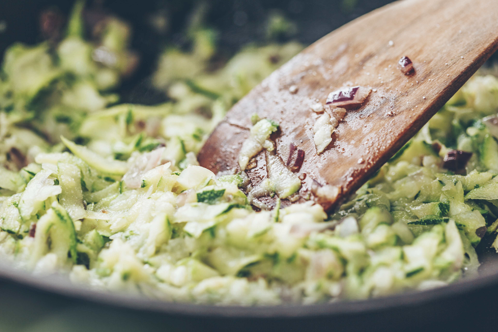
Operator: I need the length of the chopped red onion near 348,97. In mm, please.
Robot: 18 millimeters.
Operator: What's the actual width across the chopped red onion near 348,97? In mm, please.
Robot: 9 millimeters.
